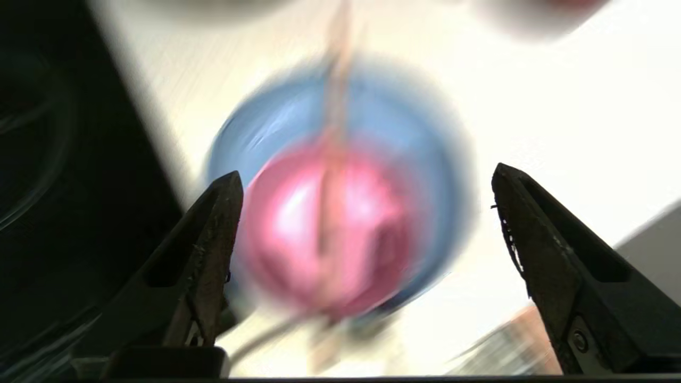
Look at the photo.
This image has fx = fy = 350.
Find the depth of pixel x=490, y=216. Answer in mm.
252 millimeters
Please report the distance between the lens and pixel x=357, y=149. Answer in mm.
267 millimeters
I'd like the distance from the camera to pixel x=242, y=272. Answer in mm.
254 millimeters
